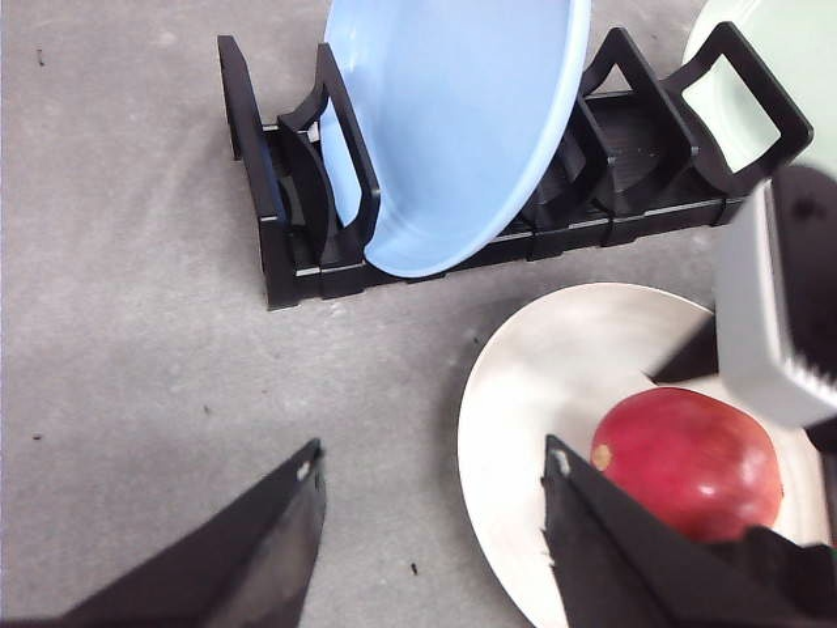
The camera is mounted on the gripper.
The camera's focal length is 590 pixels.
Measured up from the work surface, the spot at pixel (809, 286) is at 181 millimeters.
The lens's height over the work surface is 297 millimeters.
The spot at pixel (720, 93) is 39 millimeters above the work surface.
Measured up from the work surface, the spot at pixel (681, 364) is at 76 millimeters.
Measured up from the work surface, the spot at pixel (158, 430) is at 0 millimeters.
